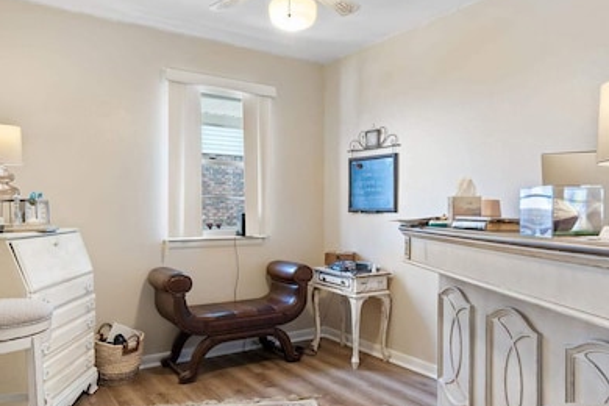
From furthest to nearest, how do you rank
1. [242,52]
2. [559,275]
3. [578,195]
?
[242,52]
[578,195]
[559,275]

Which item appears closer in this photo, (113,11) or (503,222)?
(503,222)

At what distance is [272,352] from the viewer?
382cm

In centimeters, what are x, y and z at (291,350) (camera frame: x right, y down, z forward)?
(-10, 117, 356)

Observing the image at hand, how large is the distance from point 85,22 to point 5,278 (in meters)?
1.99

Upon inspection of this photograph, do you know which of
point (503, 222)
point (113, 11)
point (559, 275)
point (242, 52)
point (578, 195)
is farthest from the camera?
point (242, 52)

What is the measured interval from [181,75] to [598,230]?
315cm

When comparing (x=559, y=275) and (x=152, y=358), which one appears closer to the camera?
(x=559, y=275)

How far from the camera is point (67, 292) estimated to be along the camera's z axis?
8.67 ft

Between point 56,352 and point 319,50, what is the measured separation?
10.1ft

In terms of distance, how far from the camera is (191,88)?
374 centimetres

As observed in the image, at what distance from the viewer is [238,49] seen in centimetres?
399

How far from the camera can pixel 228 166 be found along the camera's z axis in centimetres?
406

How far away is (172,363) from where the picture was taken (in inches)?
136

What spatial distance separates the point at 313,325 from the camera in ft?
14.1

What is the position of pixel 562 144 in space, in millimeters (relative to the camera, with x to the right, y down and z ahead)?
(1455, -327, 2490)

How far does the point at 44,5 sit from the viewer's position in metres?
3.19

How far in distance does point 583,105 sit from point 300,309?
238cm

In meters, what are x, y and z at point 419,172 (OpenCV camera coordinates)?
(0.89, -0.23, 3.46)

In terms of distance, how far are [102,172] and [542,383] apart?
3102 mm

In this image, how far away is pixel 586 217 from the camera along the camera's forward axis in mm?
1422

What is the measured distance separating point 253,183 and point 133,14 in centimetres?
158
